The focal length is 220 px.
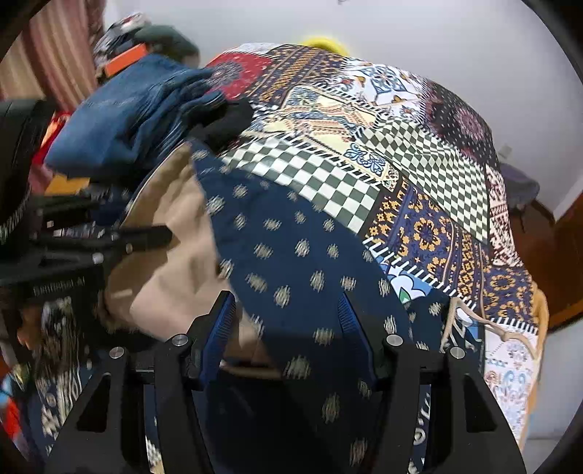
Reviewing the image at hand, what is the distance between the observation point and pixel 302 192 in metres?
0.228

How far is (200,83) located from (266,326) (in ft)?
1.038

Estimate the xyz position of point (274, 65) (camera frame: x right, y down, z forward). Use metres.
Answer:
(-0.023, -0.403, 0.400)

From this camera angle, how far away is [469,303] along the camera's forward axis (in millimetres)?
190

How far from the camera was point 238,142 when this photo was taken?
0.294 meters

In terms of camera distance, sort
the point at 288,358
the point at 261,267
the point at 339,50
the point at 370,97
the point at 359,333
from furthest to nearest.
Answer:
the point at 339,50, the point at 370,97, the point at 261,267, the point at 288,358, the point at 359,333

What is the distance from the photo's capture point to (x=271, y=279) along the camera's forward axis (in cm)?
12.2

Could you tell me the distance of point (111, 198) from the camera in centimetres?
19.8

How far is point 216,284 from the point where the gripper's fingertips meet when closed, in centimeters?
5.0

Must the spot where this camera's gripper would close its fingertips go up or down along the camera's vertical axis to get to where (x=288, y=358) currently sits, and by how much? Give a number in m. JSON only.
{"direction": "down", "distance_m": 0.021}

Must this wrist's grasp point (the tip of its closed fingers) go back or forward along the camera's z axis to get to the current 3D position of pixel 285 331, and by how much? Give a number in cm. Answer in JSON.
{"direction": "back", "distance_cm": 2.2}

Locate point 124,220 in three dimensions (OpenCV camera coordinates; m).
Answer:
(-0.123, -0.016, 0.141)

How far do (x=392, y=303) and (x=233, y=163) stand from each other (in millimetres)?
228

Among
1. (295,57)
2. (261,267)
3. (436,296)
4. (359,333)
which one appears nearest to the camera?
(359,333)

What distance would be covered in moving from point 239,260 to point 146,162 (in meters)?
0.165

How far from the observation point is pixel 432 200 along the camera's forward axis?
26.0 centimetres

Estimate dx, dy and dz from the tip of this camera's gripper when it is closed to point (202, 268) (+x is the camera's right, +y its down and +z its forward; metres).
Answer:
(-0.057, -0.018, 0.017)

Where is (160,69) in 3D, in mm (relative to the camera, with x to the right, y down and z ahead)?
(-211, -292, 255)

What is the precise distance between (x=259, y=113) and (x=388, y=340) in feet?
1.272

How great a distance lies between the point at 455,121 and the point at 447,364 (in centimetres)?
53.1

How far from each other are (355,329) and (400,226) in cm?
18.0

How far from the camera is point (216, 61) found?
410 mm

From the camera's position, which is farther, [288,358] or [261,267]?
[261,267]

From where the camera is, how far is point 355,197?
0.229 m

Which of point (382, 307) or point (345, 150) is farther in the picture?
point (345, 150)

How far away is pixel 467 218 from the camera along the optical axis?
26.6 centimetres

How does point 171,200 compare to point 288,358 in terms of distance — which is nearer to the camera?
point 288,358
